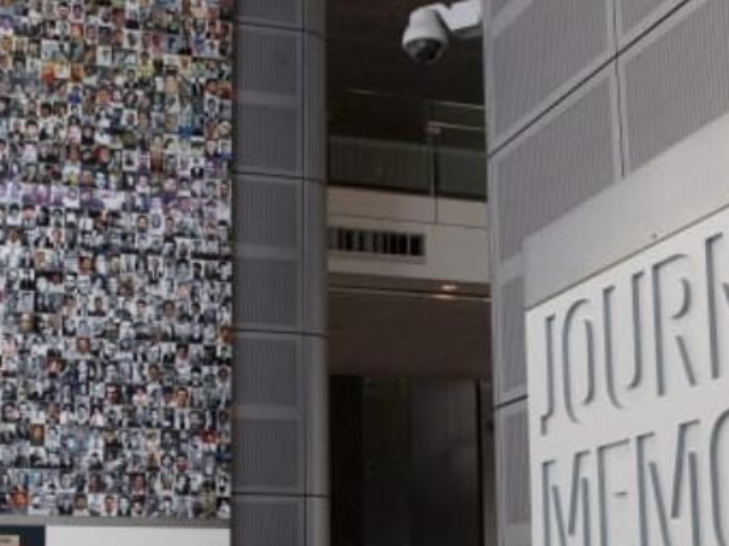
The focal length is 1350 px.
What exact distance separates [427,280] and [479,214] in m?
0.90

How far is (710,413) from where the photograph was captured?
4.36 meters

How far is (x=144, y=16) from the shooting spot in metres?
10.1

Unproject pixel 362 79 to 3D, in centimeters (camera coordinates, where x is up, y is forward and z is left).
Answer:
(256, 1844, 2)

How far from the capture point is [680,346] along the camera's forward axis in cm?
460

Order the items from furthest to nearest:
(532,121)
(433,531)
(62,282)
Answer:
(433,531)
(62,282)
(532,121)

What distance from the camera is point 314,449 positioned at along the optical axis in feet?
32.2

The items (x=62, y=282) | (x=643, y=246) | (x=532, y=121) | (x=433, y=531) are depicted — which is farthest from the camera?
(x=433, y=531)

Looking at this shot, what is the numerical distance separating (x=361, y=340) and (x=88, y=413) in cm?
893

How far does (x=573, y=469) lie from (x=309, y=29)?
6.10 metres

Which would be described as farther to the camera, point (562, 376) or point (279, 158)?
point (279, 158)

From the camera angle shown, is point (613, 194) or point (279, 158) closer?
point (613, 194)

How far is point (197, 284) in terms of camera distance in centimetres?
971

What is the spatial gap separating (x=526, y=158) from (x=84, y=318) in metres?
4.27

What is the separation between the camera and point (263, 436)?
970 cm

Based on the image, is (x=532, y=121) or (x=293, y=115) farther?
(x=293, y=115)

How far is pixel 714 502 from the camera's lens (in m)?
4.31

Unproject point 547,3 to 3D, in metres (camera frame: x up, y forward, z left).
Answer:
(1.16, 6.06, -0.79)

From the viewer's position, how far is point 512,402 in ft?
19.6

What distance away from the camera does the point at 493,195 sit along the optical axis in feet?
21.1

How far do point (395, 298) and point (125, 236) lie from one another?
5820mm

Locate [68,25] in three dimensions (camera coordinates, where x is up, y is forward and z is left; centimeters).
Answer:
(175, 985, 211)

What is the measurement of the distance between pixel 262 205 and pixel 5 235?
6.19ft
